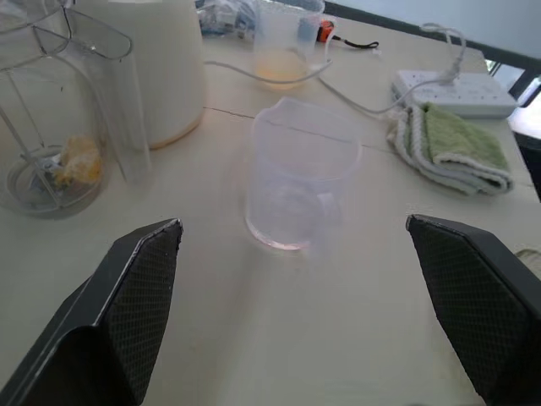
- the spot at [500, 200] minus the spot at [38, 199] depth: 100 millimetres
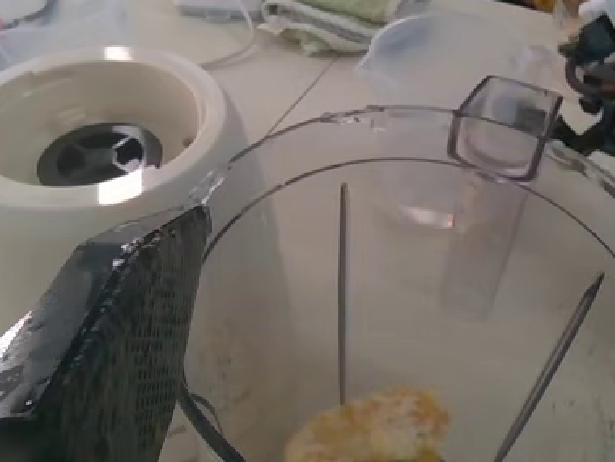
- the spot at [38, 218] minus the spot at [127, 240] depth: 136 millimetres
